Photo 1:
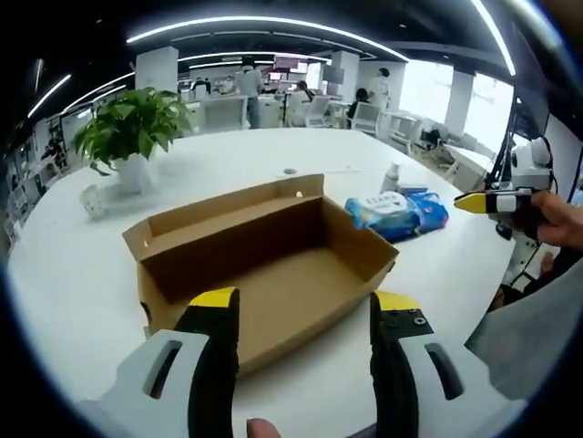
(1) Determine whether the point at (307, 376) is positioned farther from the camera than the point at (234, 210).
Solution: no
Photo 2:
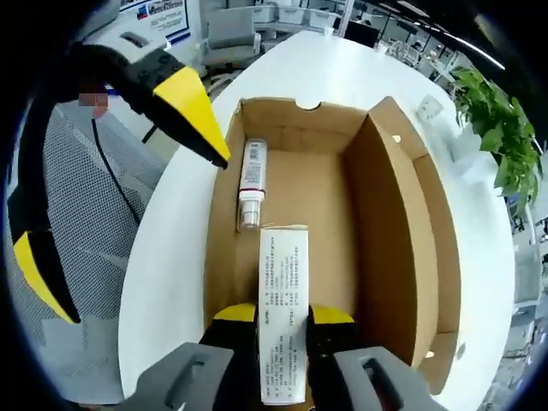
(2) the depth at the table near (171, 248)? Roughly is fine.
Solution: 19 cm
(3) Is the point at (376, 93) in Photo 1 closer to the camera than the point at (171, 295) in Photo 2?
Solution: no
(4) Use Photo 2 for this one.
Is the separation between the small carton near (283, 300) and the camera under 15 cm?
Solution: yes
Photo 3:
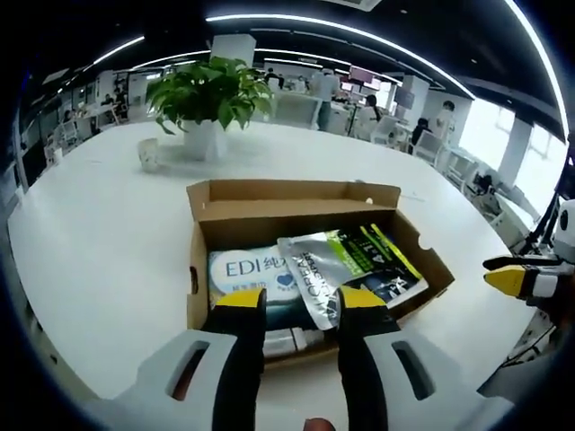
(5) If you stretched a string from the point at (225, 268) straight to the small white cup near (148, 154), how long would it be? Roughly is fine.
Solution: 44 cm
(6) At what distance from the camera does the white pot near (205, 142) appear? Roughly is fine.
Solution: 47 cm
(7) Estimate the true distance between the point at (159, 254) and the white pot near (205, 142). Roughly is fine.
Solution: 35 cm
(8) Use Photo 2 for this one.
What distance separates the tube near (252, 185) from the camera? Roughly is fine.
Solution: 19 cm
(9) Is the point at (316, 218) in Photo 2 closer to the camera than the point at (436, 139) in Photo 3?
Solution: yes
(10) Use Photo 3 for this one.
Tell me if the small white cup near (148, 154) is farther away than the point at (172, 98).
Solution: yes
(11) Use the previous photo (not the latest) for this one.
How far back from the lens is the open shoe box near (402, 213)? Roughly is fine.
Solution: 14 cm
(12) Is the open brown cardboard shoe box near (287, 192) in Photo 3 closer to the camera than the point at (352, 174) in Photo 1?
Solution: yes
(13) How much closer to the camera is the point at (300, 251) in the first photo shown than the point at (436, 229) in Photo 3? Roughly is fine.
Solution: 9 cm
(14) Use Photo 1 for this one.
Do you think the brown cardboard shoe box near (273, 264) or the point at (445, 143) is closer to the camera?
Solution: the brown cardboard shoe box near (273, 264)
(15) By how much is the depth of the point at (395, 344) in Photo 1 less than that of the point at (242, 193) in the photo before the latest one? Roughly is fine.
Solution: 14 cm
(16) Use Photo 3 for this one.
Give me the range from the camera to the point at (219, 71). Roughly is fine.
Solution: 33 cm
